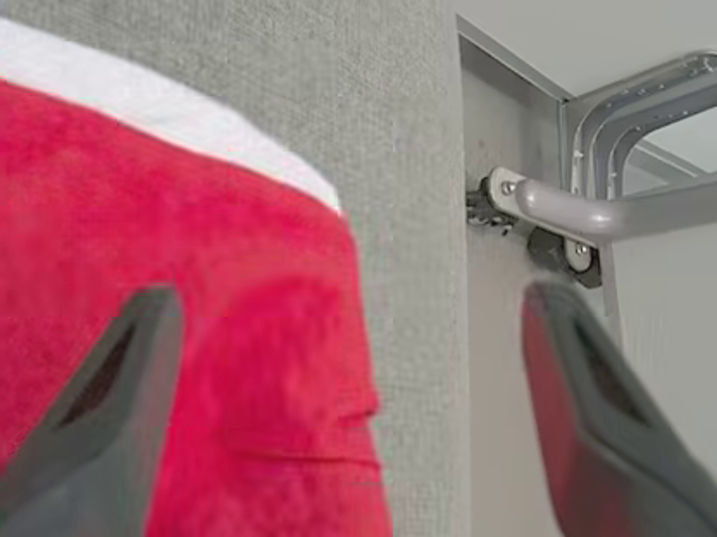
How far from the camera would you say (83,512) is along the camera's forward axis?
0.08 meters

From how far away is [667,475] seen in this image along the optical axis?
80 mm

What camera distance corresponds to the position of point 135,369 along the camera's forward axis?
0.09 metres

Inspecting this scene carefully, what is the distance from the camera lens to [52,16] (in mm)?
195

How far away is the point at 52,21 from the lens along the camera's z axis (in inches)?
7.68

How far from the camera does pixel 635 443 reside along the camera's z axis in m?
0.08
